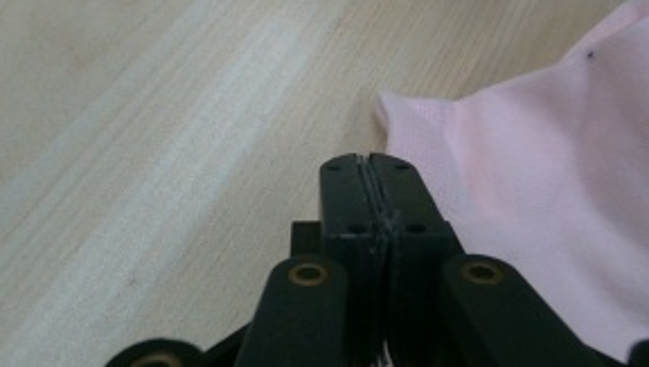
measured depth of the pink cloth located at (591,183) - 121 millimeters
measured depth of pixel (602,273) - 114 millimeters
measured depth of pixel (152,206) - 128 millimeters
measured depth of pixel (210,230) - 128 millimeters
measured depth of pixel (521,68) - 149 millimeters
measured depth of pixel (517,242) - 118 millimeters
pixel (276,224) depth - 130 millimeters
real distance pixel (276,224) to the pink cloth located at (591,183) - 80 millimeters
